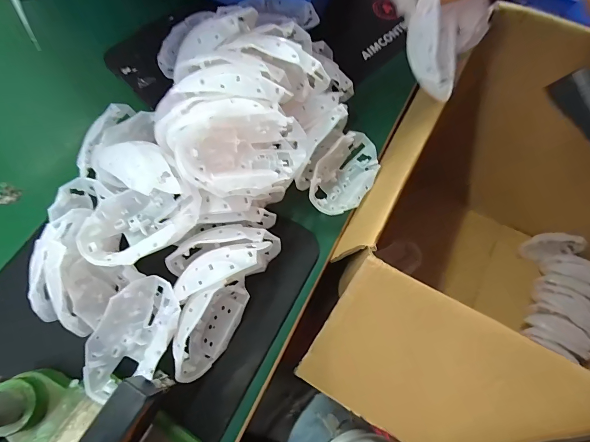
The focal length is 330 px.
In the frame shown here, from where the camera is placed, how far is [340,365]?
37.9 cm

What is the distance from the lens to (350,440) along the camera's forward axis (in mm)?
451

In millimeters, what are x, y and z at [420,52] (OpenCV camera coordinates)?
(119, -162, 333)

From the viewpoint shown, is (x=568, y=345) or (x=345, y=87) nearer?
(x=345, y=87)

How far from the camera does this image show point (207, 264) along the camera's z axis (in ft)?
1.01

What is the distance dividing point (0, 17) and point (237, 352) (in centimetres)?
71.5

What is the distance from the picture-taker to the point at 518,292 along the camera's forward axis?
2.298 ft

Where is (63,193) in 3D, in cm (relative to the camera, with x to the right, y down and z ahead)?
(-22.9, -2.8, 31.1)

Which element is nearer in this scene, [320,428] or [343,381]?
[343,381]

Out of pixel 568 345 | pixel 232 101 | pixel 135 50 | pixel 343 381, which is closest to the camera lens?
pixel 232 101

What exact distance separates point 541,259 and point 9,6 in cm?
111.9

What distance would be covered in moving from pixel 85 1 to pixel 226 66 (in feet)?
1.94

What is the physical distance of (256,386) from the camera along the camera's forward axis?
34.6 cm

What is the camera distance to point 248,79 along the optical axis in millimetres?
305

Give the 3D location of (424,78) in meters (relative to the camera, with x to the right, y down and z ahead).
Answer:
(0.124, -0.138, 0.336)

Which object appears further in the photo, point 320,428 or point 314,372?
point 320,428

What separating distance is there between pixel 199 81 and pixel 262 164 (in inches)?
3.69

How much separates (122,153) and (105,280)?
133mm

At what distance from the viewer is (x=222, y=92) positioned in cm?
29.5

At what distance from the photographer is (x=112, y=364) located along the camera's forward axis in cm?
30.7

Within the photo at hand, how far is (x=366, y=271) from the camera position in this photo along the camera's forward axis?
0.31 m

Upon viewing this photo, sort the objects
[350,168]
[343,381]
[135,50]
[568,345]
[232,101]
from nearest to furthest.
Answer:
[232,101] → [343,381] → [350,168] → [135,50] → [568,345]

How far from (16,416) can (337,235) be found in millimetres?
351
